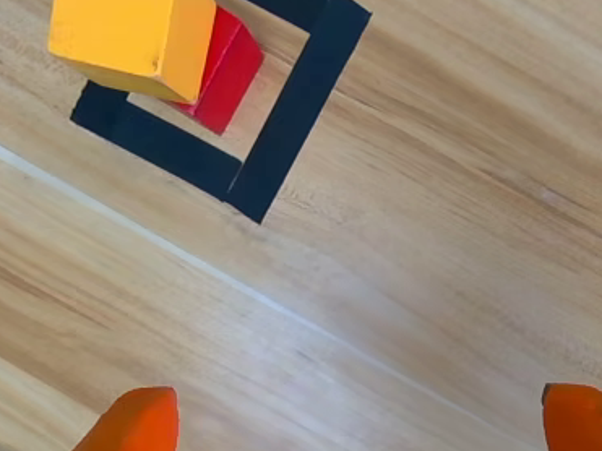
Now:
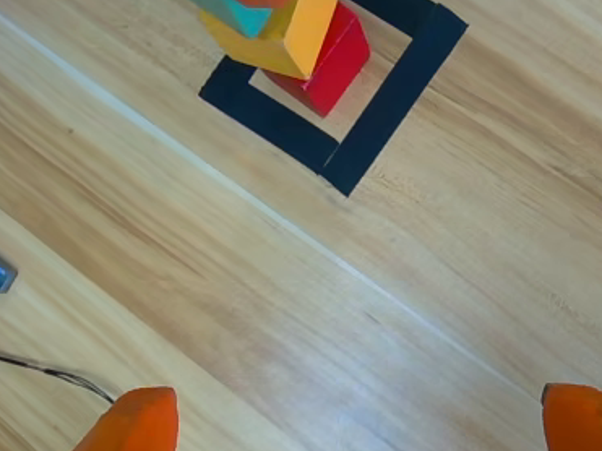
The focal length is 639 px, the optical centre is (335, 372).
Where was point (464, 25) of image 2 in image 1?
[367, 14]
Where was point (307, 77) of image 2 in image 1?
[192, 100]
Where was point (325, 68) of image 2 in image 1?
[213, 84]
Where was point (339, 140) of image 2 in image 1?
[242, 159]
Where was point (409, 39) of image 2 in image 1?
[307, 35]
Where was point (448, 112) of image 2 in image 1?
[360, 118]
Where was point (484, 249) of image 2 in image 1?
[417, 268]
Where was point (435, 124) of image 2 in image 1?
[348, 132]
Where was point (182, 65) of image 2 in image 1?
[45, 85]
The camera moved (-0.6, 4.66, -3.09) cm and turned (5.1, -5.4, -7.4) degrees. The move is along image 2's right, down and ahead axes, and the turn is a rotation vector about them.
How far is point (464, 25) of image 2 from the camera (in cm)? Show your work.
Match in image 1: (367, 14)
Lens distortion: small
With the camera's turn undone = (367, 14) rotated by (-5.1, 5.4, 7.4) degrees = (466, 92)
Parallax in y = 92 − 25 = 67 px
Pixels from centre = 92 − 372 = -280 px
Depth = (focal length × move down − pixels from centre × move ahead) ÷ parallax = (639 × 4.66 − (-280) × (-3.09)) ÷ 67 = (2977.74 − 865.2) ÷ 67 = 2112.54 ÷ 67 = 31.5 cm
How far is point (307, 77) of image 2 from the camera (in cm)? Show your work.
Match in image 1: (192, 100)
Lens distortion: small
With the camera's turn undone = (192, 100) rotated by (-5.1, 5.4, 7.4) degrees = (288, 157)
Parallax in y = 157 − 77 = 80 px
Pixels from centre = 157 − 372 = -215 px
Depth = (focal length × move down − pixels from centre × move ahead) ÷ parallax = (639 × 4.66 − (-215) × (-3.09)) ÷ 80 = (2977.74 − 664.35) ÷ 80 = 2313.39 ÷ 80 = 28.9 cm
